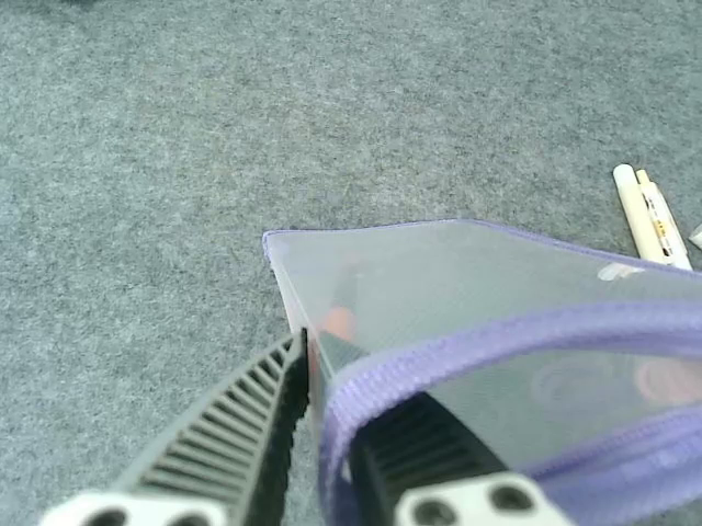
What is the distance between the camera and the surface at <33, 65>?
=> Approx. 336 mm.
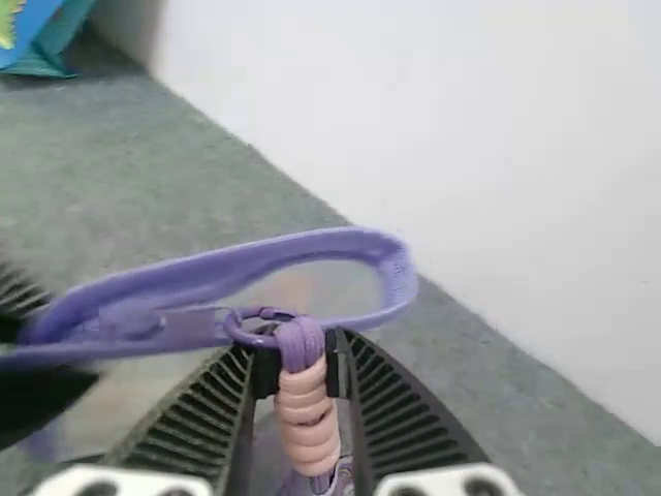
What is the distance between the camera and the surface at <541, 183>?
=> Approx. 405 mm.
